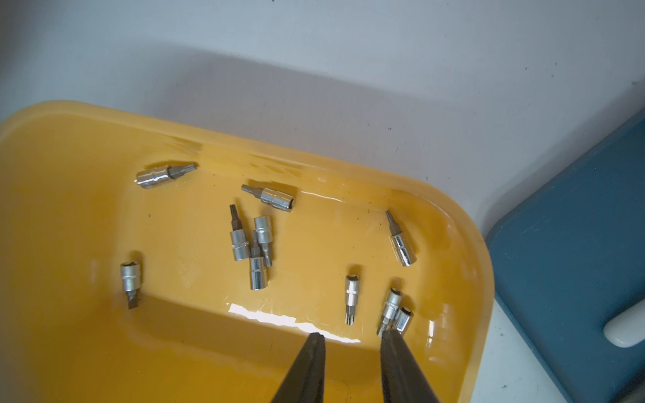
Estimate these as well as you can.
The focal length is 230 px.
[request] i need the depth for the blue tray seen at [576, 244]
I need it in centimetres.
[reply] It's 16.1 cm away.
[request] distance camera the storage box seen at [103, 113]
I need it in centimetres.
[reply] The storage box seen at [103, 113] sits about 10.2 cm away.
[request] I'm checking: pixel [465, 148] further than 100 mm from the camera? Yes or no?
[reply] yes
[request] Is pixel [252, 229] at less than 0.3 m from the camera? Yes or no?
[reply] yes
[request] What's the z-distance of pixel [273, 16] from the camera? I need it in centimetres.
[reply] Roughly 16.0 cm.
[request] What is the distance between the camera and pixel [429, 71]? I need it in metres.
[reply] Its depth is about 0.160 m.
